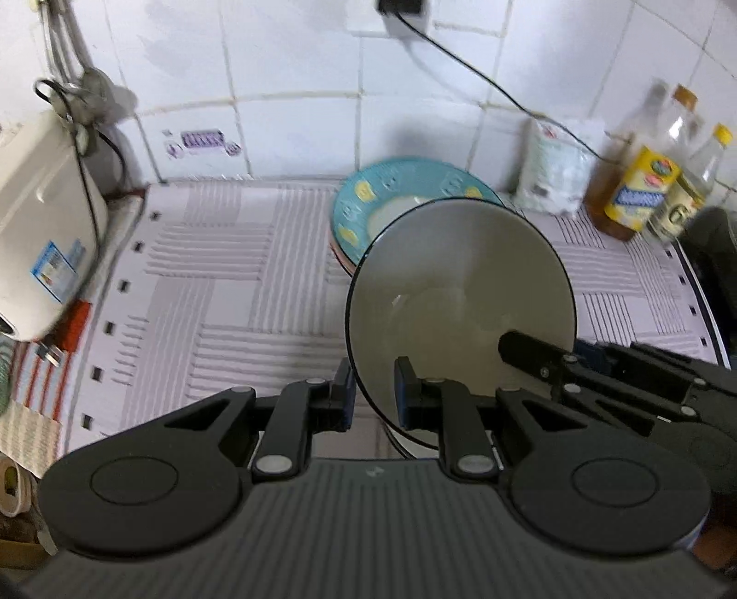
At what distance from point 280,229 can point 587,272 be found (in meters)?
0.391

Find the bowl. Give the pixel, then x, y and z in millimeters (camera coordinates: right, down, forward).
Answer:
(460, 295), at (47, 1, 181)

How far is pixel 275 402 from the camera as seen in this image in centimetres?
9.1

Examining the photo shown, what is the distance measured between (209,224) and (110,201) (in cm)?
21.9

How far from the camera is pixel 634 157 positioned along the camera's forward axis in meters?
0.337

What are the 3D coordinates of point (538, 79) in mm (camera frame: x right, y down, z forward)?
(194, -253, 315)

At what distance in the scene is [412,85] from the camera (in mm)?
339

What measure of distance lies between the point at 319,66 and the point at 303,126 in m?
0.085

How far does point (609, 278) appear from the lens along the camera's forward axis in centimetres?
38.6

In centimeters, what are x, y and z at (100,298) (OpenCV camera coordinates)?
(-33.1, 0.6, 32.3)

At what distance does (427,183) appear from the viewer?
1.327 feet

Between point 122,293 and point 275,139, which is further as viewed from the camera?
point 275,139

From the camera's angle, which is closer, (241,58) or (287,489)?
(287,489)

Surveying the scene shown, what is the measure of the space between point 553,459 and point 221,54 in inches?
16.94

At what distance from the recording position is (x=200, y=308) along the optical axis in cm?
33.0

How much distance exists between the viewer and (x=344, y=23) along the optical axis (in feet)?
0.898

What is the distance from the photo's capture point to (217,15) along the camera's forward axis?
0.809 feet

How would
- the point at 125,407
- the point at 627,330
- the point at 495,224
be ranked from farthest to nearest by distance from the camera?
the point at 627,330 > the point at 125,407 > the point at 495,224
